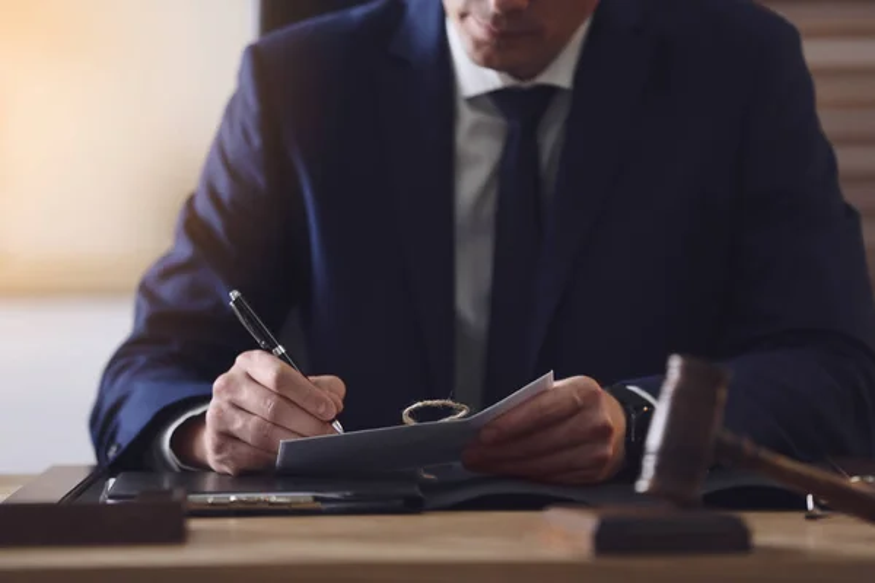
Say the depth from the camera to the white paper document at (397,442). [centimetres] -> It's roughly 143.6 centimetres from the lens.
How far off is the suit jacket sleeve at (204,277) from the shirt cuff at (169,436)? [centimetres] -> I get 28.2 centimetres.
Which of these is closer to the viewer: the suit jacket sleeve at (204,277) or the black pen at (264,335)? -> I'd say the black pen.
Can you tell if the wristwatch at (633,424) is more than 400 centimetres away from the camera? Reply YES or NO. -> NO
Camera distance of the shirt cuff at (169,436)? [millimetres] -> Depth: 1700 millimetres.
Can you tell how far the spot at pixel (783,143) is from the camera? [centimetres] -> Approximately 200.0 centimetres.
